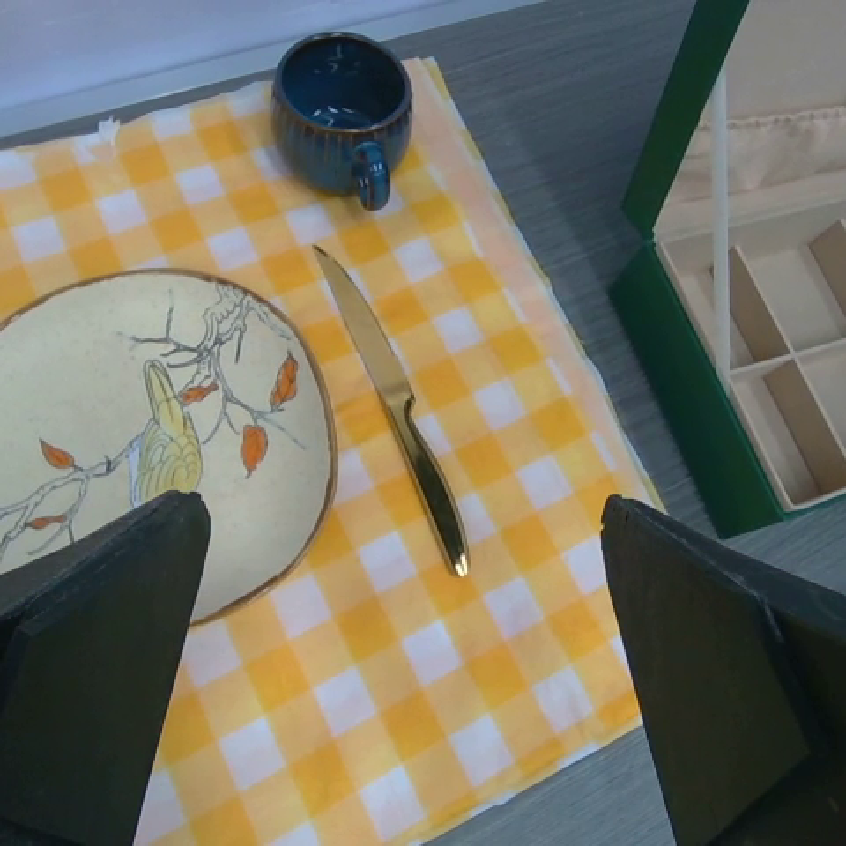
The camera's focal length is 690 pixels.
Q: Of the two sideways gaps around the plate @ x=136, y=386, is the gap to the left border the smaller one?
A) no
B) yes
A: B
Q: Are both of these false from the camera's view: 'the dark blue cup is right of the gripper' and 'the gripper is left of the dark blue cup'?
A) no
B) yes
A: B
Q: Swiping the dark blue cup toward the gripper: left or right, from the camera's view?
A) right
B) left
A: A
